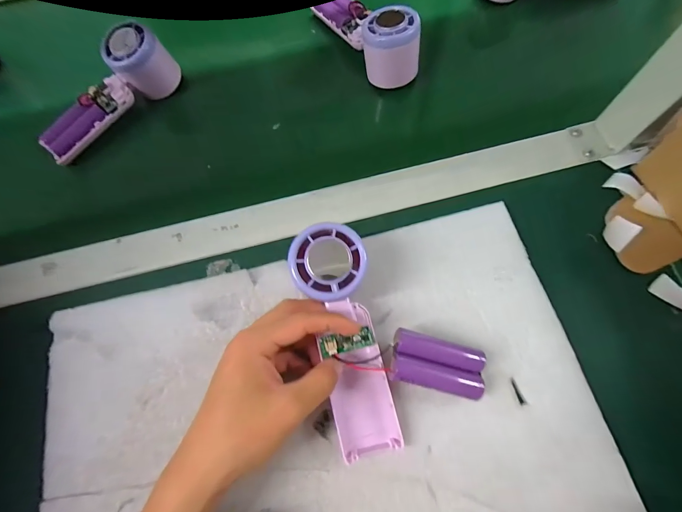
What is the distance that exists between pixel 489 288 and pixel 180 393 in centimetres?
26.0

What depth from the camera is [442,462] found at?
0.786ft

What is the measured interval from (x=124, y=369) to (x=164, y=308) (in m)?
0.06

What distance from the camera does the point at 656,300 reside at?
27.5 cm

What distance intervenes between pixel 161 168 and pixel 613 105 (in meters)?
0.49

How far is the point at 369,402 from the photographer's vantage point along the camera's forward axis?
9.88 inches

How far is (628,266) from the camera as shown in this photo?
0.931 feet

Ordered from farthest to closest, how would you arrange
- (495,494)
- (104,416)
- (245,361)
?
(104,416), (495,494), (245,361)

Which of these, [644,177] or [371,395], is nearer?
[371,395]

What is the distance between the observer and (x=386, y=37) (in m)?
0.33

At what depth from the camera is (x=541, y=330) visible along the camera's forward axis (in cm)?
26.2

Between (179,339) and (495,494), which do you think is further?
(179,339)

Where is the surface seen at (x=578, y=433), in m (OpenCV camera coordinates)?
(0.168, 0.125, 0.240)

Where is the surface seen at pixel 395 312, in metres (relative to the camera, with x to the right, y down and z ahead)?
(0.045, 0.046, 0.280)

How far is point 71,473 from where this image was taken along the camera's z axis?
0.26 m

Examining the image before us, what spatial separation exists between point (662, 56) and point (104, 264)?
501 mm

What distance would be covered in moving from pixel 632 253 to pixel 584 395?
128mm

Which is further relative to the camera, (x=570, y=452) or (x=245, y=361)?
(x=570, y=452)

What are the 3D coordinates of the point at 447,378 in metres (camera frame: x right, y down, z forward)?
(0.075, 0.086, 0.239)

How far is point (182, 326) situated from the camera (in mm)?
282

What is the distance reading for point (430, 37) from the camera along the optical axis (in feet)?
1.98

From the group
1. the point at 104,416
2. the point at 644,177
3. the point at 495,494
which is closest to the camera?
the point at 495,494

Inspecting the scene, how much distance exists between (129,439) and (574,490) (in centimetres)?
32.0
